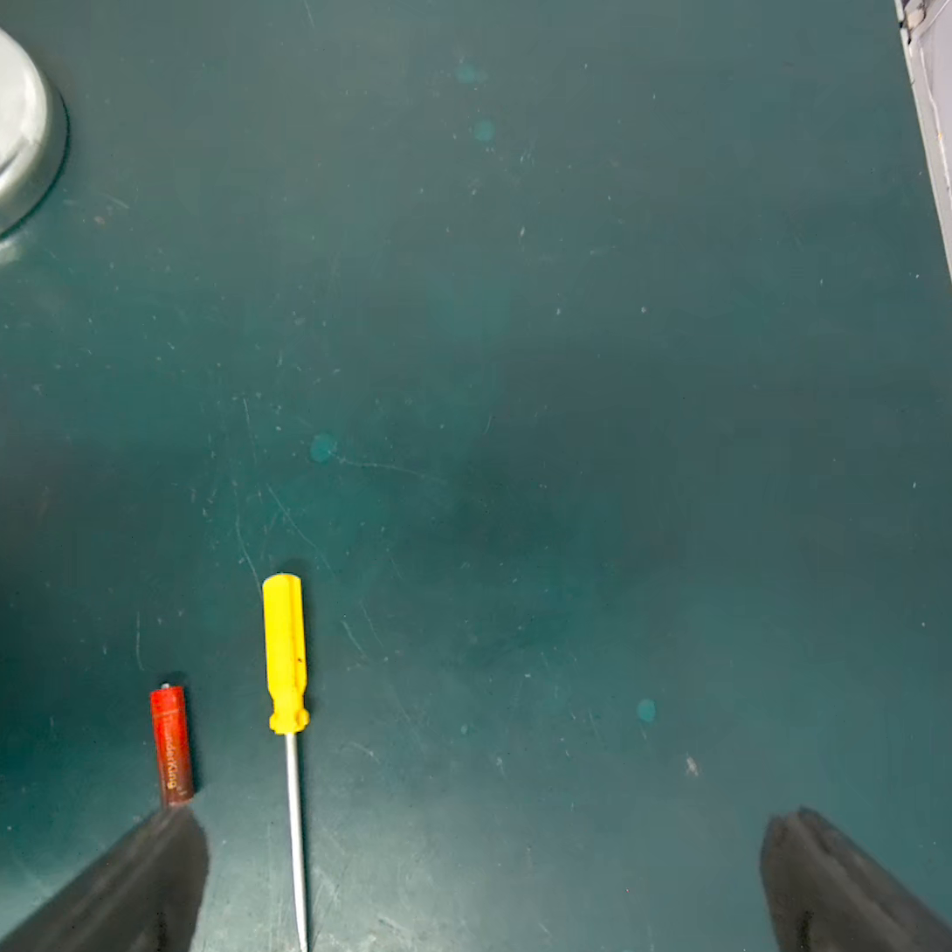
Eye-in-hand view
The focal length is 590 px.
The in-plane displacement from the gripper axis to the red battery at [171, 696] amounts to 14.3 cm to the left and 11.1 cm down.
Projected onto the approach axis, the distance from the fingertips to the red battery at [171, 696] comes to 15.2 cm.
